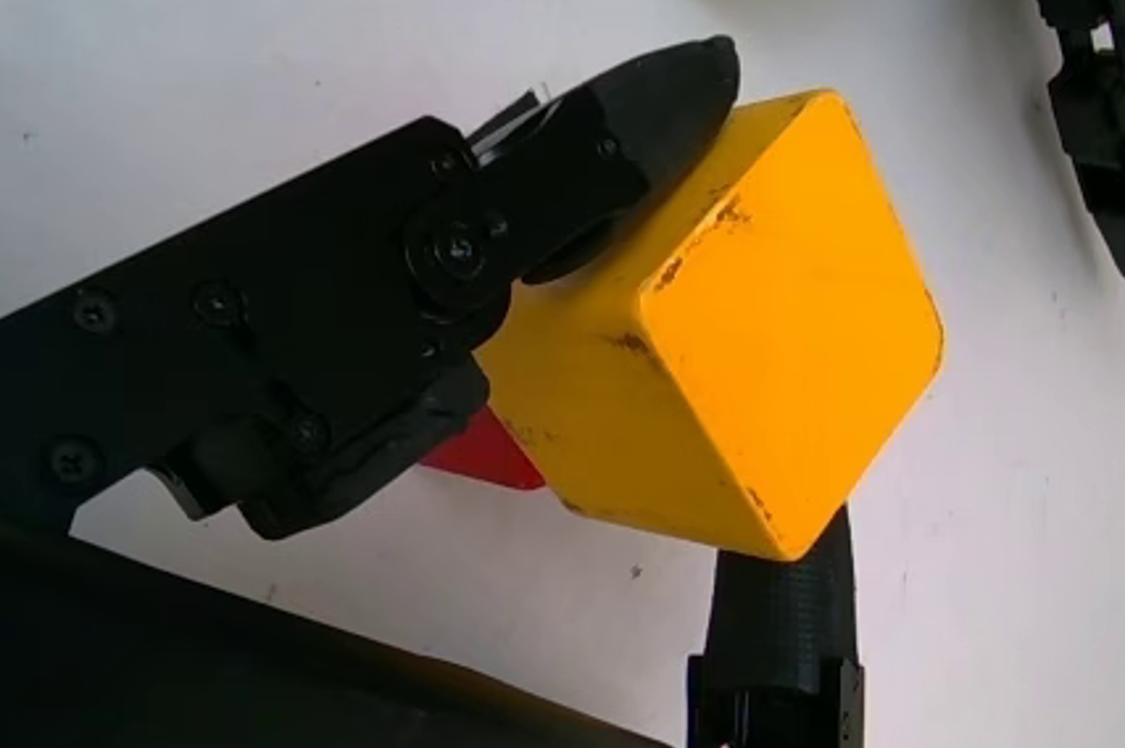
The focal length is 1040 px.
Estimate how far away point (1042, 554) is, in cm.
41.5
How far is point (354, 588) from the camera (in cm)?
21.2
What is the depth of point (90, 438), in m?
0.07
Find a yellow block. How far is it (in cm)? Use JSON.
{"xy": [733, 341], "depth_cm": 12.9}
